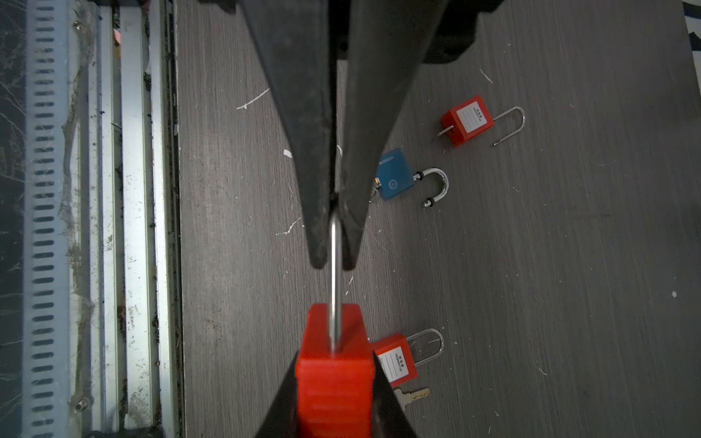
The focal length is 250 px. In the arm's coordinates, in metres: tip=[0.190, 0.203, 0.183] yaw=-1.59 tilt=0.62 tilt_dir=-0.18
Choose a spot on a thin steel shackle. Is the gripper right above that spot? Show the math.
Thin steel shackle: pixel (333, 289)
Spot straight below the gripper: (331, 361)
Offset right in the image ~ -0.003 m
Offset up in the image ~ 0.028 m
Image right, in the arm's axes = (cos(yaw), sin(yaw)) = (cos(-1.59), sin(-1.59)) = (-0.019, -1.000)
Image up, in the arm's axes = (-sin(yaw), cos(yaw)) = (1.000, -0.019)
Move = offset right * image right + offset up * image up = -0.003 * (-0.019, -1.000) + 0.028 * (1.000, -0.019) = (0.028, 0.002) m
Target = tip + move = (0.190, 0.203) + (0.028, 0.002) = (0.218, 0.205) m
Length of the move = sqrt(0.028**2 + 0.002**2) = 0.028 m
Lined up (within 0.02 m)? 0.028 >= 0.02, so no
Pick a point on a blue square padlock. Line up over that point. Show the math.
Blue square padlock: pixel (395, 176)
Spot straight below the gripper: (331, 361)
Offset right in the image ~ 0.088 m
Offset up in the image ~ 0.121 m
Image right, in the arm's axes = (cos(yaw), sin(yaw)) = (cos(-1.59), sin(-1.59)) = (-0.019, -1.000)
Image up, in the arm's axes = (-sin(yaw), cos(yaw)) = (1.000, -0.019)
Move = offset right * image right + offset up * image up = 0.088 * (-0.019, -1.000) + 0.121 * (1.000, -0.019) = (0.119, -0.090) m
Target = tip + move = (0.190, 0.203) + (0.119, -0.090) = (0.309, 0.113) m
Length of the move = sqrt(0.119**2 + (-0.090)**2) = 0.149 m
Lined up before moving (within 0.02 m)? 0.149 >= 0.02, so no
